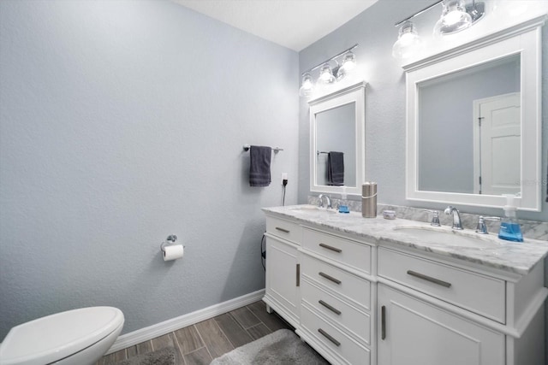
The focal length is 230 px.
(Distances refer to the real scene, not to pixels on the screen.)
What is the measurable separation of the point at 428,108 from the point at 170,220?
75.6 inches

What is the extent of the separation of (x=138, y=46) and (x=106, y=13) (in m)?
0.24

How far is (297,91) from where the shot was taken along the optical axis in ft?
8.00

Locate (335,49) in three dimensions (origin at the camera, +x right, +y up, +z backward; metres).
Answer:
(0.54, 1.17, -2.06)

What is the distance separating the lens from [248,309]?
6.73ft

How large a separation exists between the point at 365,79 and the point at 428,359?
174 centimetres

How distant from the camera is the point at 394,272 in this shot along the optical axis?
1062 millimetres

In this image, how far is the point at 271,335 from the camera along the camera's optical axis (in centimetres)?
167

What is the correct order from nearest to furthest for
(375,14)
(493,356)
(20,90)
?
(493,356)
(20,90)
(375,14)

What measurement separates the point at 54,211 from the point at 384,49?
7.88ft

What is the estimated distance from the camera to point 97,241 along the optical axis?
1.51 metres

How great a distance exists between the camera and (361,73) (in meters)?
1.83

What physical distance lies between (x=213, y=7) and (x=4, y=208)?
1.86m

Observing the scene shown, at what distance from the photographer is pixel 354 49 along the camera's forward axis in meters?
1.88

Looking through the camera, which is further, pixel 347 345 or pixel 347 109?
pixel 347 109

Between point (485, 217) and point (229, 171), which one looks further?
point (229, 171)

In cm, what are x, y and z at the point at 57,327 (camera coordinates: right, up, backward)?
(-107, -72, -116)

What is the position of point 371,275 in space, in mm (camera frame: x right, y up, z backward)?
(473, -454, -1138)

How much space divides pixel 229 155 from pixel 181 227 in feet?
2.30

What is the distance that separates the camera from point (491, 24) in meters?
1.20

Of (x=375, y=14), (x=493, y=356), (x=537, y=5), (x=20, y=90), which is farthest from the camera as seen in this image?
(x=375, y=14)

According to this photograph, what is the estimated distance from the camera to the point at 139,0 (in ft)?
5.31

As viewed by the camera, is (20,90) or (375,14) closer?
(20,90)
